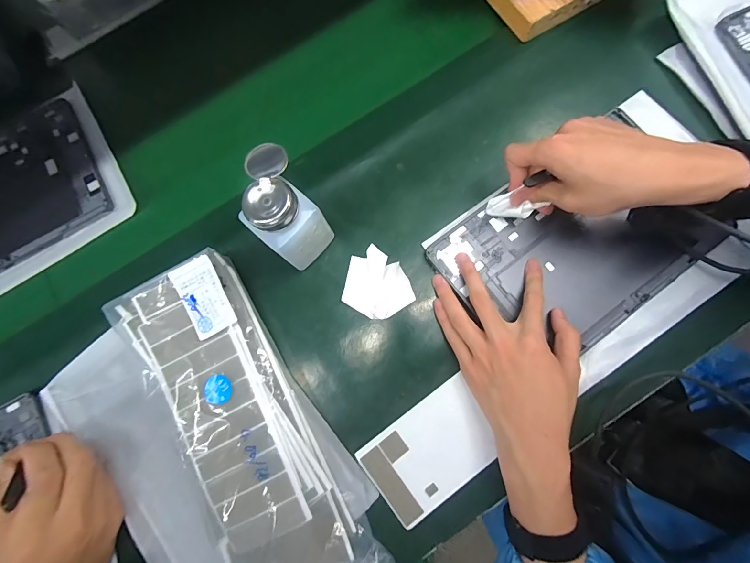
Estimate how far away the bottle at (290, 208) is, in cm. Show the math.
Endpoints: (246, 155), (310, 265)
True span: about 11.4 cm
Apparent span = sqrt((310 - 246)^2 + (265 - 155)^2) = 127 px
Focal length: about 350 px
Distance = focal length * true span / apparent span = 350 * 11.4 / 127 = 31.4 cm
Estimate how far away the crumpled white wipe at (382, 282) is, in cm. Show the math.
Endpoints: (353, 255), (392, 316)
True span: about 7.1 cm
Apparent span = sqrt((392 - 353)^2 + (316 - 255)^2) = 72 px
Distance = focal length * true span / apparent span = 350 * 7.1 / 72 = 34.5 cm
